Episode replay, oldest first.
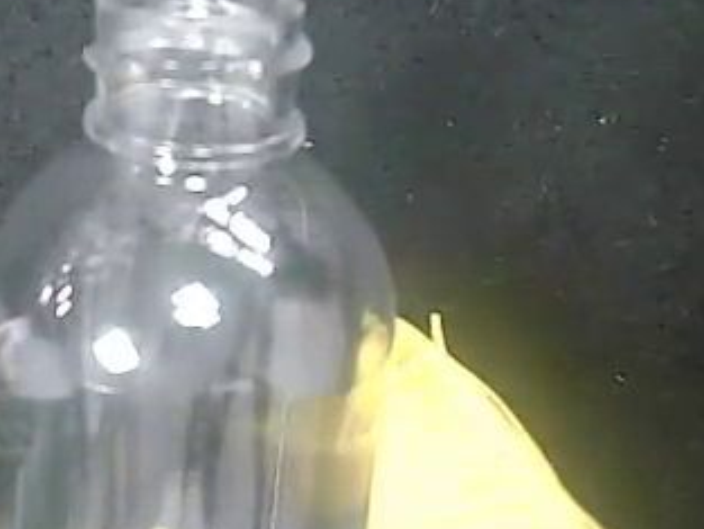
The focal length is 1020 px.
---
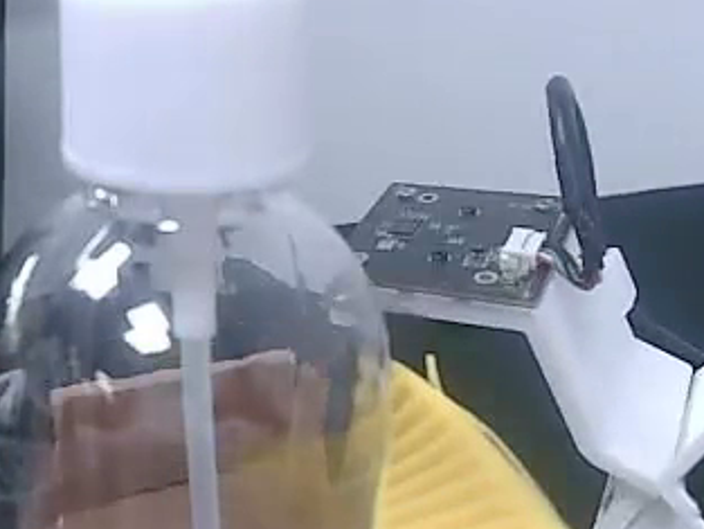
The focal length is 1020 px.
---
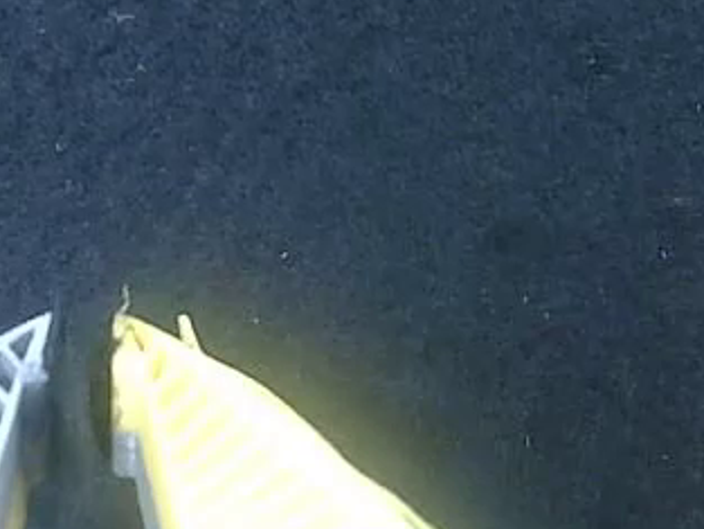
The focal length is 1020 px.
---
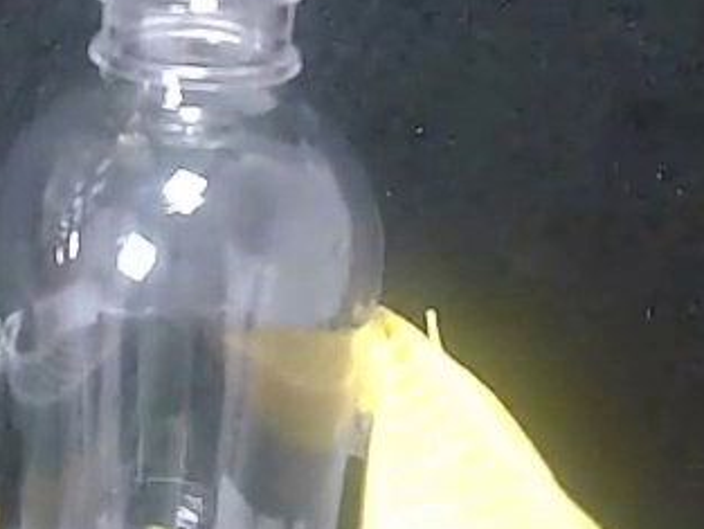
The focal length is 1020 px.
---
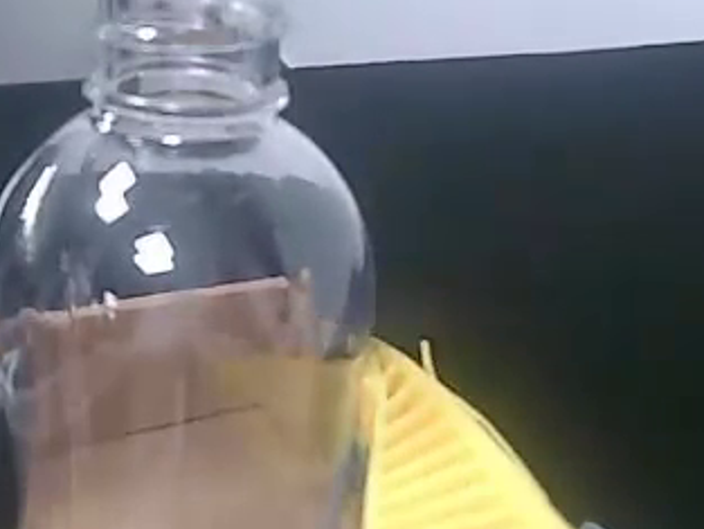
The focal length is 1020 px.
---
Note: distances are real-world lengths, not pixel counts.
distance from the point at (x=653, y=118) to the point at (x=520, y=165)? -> 4.5 inches.
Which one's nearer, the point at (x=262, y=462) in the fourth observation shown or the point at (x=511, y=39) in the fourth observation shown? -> The point at (x=262, y=462) in the fourth observation shown.
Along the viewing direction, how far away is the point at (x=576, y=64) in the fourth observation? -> 7.7 inches.
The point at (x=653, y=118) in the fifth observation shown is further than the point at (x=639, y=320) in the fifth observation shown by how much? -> 6.5 inches.
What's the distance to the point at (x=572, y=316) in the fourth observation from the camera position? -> 7.5 inches.
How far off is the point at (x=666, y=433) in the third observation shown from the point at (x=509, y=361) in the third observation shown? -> 1.2 inches.
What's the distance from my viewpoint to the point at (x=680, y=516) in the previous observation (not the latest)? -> 7.5 inches.
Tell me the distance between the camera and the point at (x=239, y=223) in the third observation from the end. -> 7.1 inches.
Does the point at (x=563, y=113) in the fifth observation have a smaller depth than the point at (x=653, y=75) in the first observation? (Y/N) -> N.
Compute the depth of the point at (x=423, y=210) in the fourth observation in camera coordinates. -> 7.3 inches.
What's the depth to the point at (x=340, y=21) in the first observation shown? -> 6.0 inches.
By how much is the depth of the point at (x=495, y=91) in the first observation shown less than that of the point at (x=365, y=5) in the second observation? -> 37.6 inches.
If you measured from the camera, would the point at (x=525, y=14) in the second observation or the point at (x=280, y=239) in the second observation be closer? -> The point at (x=280, y=239) in the second observation.
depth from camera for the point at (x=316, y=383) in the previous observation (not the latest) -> 4.3 inches.
